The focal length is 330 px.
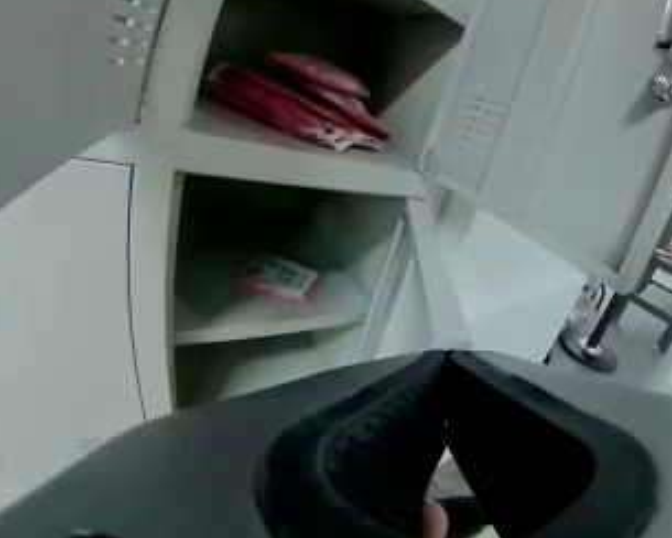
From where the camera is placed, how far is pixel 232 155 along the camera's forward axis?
263 mm

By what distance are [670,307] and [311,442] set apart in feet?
7.72

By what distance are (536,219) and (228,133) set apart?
0.873 feet

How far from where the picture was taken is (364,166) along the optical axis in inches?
12.54

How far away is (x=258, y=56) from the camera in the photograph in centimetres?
51.0

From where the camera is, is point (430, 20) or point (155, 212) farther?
point (430, 20)

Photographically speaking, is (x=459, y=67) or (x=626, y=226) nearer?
(x=626, y=226)

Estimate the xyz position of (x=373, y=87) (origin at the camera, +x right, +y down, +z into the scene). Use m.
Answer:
(0.050, -0.300, 0.500)

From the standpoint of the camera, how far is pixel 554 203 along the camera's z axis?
212 millimetres

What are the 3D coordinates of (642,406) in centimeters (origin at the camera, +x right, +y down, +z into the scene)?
(6.6, 3.7, 5.6)

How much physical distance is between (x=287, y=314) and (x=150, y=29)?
0.36 metres

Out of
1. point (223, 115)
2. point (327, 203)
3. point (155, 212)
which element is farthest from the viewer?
point (327, 203)

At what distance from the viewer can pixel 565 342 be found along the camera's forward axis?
125.1cm

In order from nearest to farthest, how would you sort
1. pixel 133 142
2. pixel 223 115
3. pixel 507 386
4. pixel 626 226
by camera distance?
pixel 507 386 → pixel 626 226 → pixel 133 142 → pixel 223 115

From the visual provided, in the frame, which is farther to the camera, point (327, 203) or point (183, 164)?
point (327, 203)

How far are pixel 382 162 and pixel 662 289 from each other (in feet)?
8.33

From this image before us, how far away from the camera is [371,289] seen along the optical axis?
0.52 meters

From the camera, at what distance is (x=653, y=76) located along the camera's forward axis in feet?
0.42

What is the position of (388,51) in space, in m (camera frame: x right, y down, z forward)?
(0.069, -0.350, 0.463)

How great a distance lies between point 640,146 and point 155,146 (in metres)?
0.35

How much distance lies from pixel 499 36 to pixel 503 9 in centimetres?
3.2

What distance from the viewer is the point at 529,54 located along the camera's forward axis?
0.713 ft

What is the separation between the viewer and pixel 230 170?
0.882 ft
